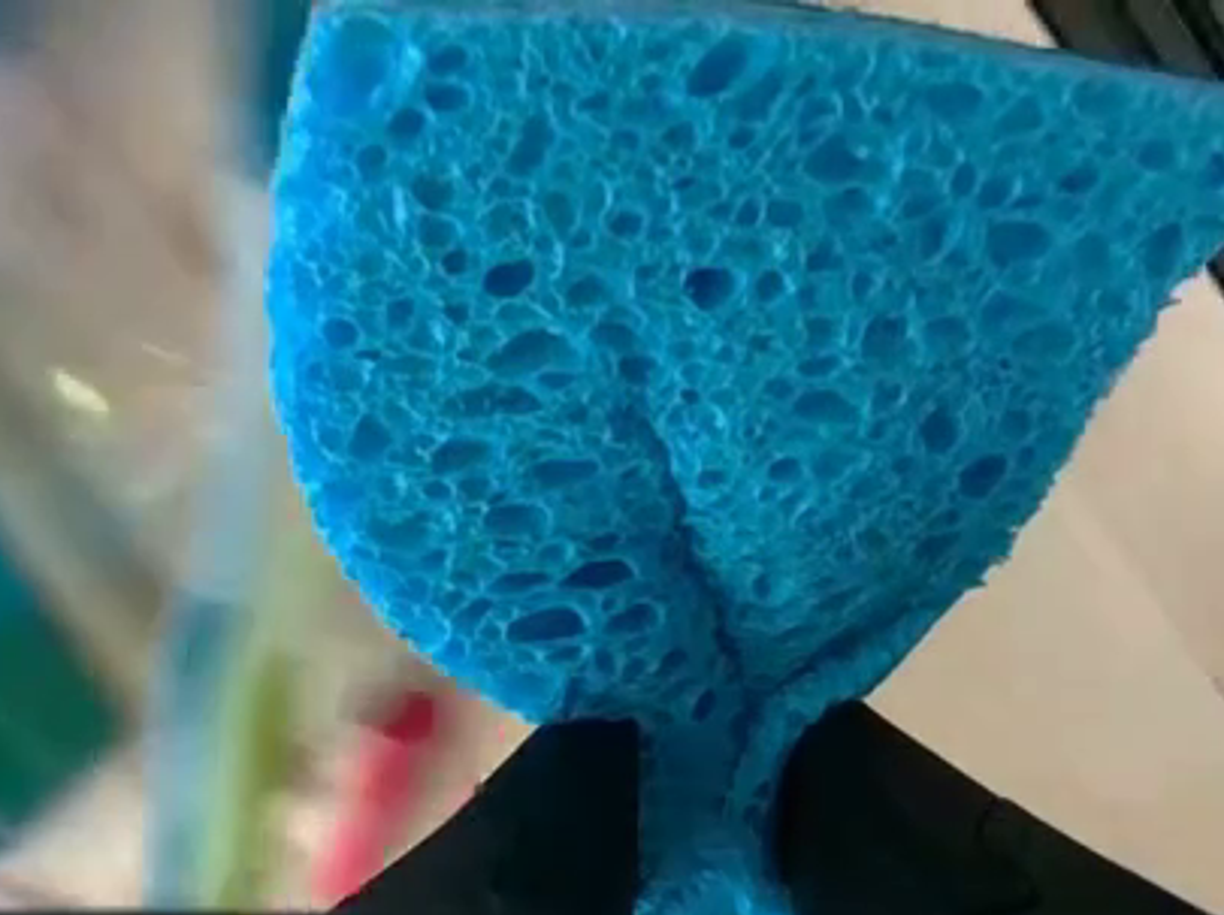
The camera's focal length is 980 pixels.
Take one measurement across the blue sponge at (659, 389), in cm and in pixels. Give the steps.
Real span ~ 6.2 cm
Edge pixels: (278, 174), (983, 572)
Span in pixels = sqrt((983 - 278)**2 + (572 - 174)**2) = 810 px
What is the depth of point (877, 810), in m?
0.073
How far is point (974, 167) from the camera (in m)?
0.064
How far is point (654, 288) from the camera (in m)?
0.067
